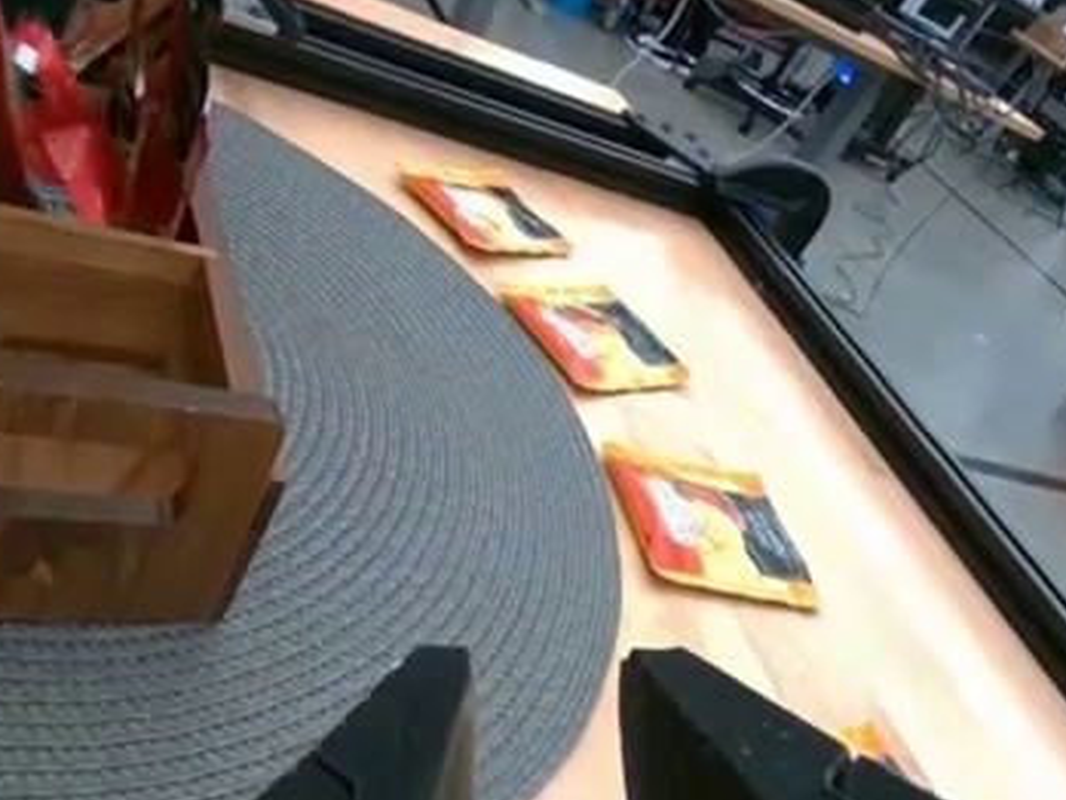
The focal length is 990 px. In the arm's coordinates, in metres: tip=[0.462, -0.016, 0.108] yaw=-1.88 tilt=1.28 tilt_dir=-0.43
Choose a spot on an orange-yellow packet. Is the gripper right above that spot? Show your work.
Orange-yellow packet: at (706, 522)
Where the gripper would land: below the picture
Error right in the picture ≈ 0.130 m
Error up in the picture ≈ 0.195 m
Picture right, in the arm's axes = (cos(yaw), sin(yaw)) = (cos(-1.88), sin(-1.88)) = (-0.304, -0.953)
Picture up, in the arm's axes = (-sin(yaw), cos(yaw)) = (0.953, -0.304)
Move = error right * picture right + error up * picture up = 0.130 * (-0.304, -0.953) + 0.195 * (0.953, -0.304) = (0.146, -0.183) m
Goal = tip + move = (0.462, -0.016) + (0.146, -0.183) = (0.608, -0.199) m
Distance to move = sqrt(0.146^2 + (-0.183)^2) = 0.234 m
Lined up (within 0.02 m)? 0.234 >= 0.02, so no
